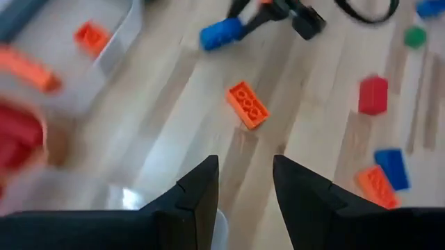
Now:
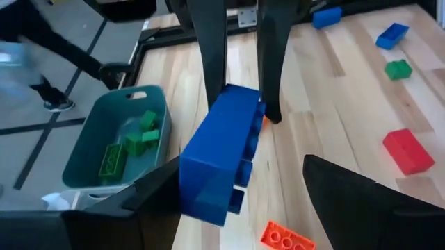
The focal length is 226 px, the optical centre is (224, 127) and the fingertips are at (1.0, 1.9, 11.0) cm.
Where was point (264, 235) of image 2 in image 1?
[234, 88]
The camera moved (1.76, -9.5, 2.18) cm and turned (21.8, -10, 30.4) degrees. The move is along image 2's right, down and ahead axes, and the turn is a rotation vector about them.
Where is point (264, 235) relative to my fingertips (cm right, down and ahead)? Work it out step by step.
Same point in image 1: (234, 88)
Lens distortion: small
Corrected for the turn = (234, 88) rotated by (-21.8, 10, -30.4) degrees = (274, 161)
Parallax in y = 161 − 235 = -74 px
Pixels from centre = 161 − 127 = 34 px
Depth = (focal length × move down − pixels from centre × move ahead) / parallax = (226 × (-9.5) − 34 × 2.18) / (-74) = (-2147 − 74.12) / (-74) = -2221.12 / (-74) = 30.0 cm
Right of the camera = (x − centre x) × depth / focal length = (264 − 224) × 30.0 / 226 = 5.3 cm
Down from the camera = (y − centre y) × depth / focal length = (235 − 127) × 30.0 / 226 = 14.3 cm
From the fingertips = (right, down, depth) − fingertips = (5.3, 14.3, 30.0) − (1.0, 1.9, 11.0) = (4.3, 12.4, 19.0) cm
Between the fingers? no
